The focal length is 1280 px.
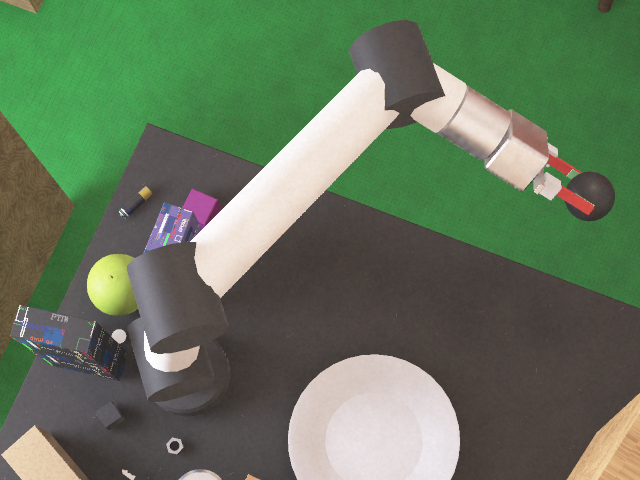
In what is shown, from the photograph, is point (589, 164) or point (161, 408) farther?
point (589, 164)

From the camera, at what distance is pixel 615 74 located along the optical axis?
255.8 cm

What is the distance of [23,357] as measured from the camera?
246.5 cm

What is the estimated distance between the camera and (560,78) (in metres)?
2.562

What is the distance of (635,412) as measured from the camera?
1.207 m

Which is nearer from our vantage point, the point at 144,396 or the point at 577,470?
the point at 577,470

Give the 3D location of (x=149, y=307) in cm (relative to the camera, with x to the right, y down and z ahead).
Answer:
(-17.0, 6.7, 127.7)

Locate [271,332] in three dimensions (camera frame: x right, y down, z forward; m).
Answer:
(-0.063, 0.120, 1.658)

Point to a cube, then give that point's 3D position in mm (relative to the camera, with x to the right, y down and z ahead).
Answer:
(110, 415), at (-265, 222, 1616)

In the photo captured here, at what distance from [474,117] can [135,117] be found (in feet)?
4.326

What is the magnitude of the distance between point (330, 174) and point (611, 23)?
1.418 meters

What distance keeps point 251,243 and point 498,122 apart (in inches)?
12.25

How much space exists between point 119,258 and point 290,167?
15.23 inches

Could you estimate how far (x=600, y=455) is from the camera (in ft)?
4.242

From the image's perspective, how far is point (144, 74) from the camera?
103.07 inches

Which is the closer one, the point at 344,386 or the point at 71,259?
the point at 344,386

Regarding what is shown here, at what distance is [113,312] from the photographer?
64.22 inches

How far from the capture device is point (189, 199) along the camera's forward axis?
5.499 ft
